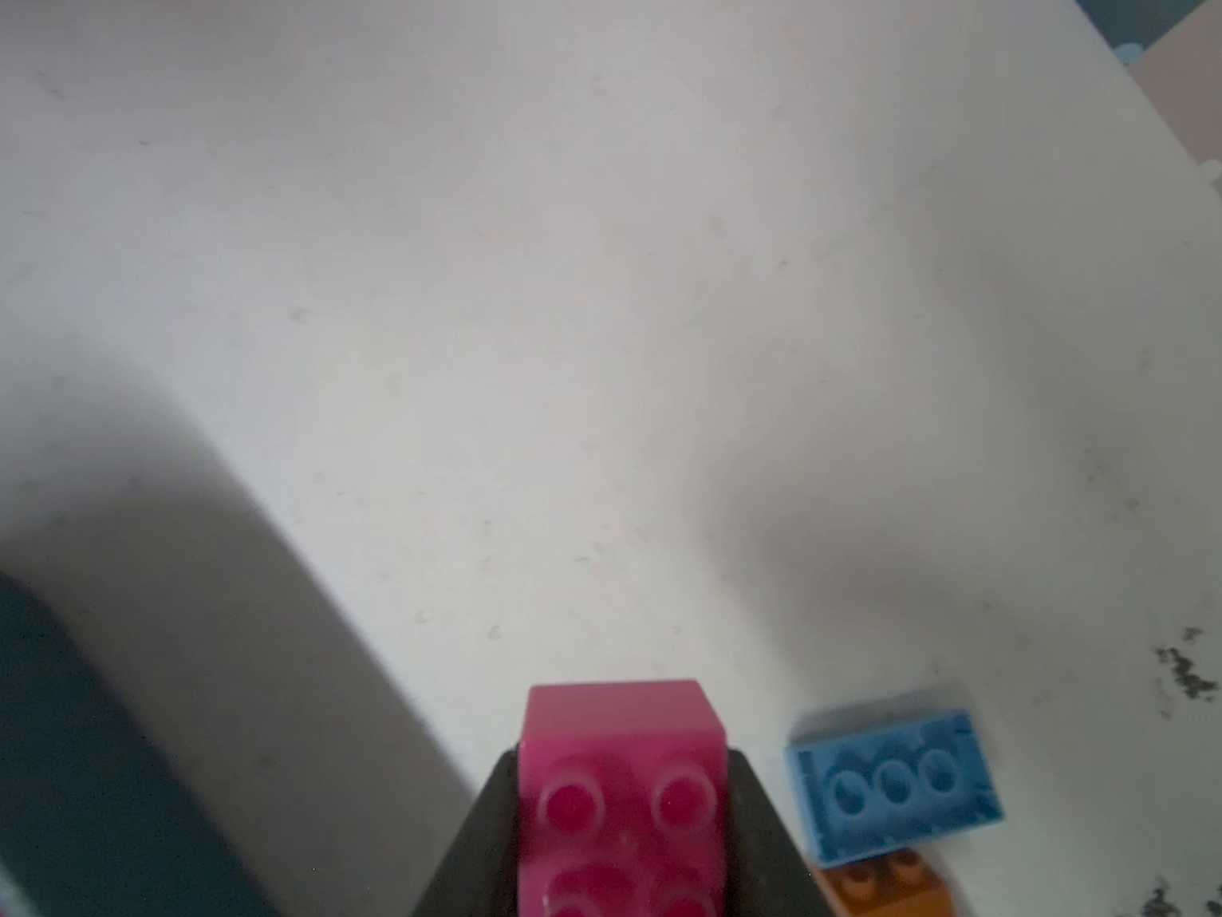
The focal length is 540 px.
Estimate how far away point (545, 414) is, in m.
0.186
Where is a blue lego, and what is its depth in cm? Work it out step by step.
Location: (893, 786)
Edges: (800, 809), (984, 762)
Apparent size = √((984 − 800)² + (809 − 762)²) = 190 px
Real size ≈ 6.6 cm
Distance = focal length × real size / apparent size = 540 × 6.6 / 190 = 18.8 cm
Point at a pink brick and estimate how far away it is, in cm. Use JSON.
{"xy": [622, 746], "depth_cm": 8.1}
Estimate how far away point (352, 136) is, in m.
0.185
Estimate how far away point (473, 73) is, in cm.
19.2
